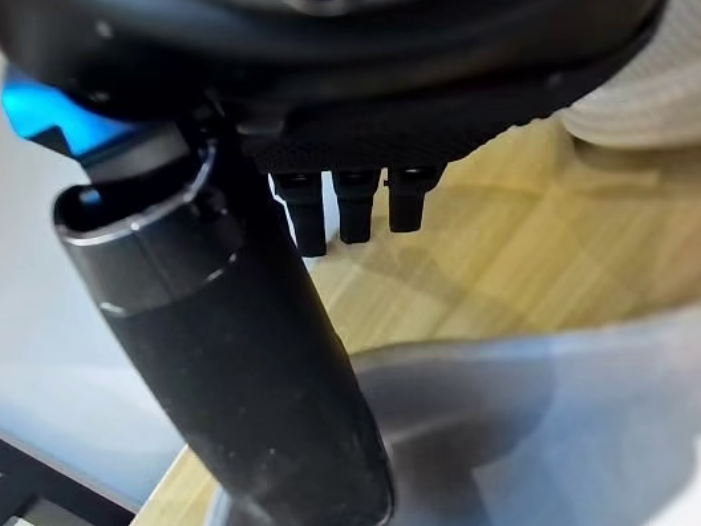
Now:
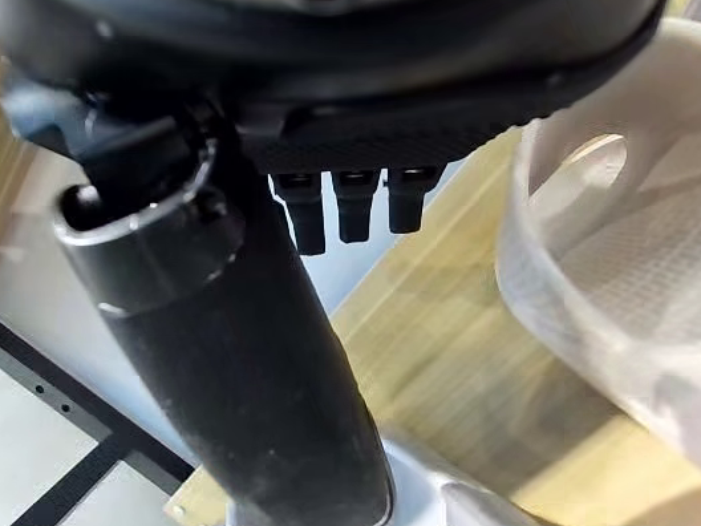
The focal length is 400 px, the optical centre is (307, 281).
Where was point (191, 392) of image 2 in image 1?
on the gripper
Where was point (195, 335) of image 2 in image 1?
on the gripper
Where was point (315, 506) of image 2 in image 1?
on the gripper
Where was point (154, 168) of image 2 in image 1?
on the gripper
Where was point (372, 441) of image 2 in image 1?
on the gripper
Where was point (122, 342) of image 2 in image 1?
on the gripper
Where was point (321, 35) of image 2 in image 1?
on the gripper
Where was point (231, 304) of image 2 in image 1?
on the gripper
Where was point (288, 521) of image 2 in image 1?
on the gripper
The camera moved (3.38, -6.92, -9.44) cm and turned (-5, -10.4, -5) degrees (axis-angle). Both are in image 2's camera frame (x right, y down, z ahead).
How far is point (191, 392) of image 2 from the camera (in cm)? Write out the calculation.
Same point in image 1: it moves with the camera, so can't triangulate
Depth by eye ≈ 6.5 cm
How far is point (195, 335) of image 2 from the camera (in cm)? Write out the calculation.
Same point in image 1: it moves with the camera, so can't triangulate
Depth by eye ≈ 6.0 cm
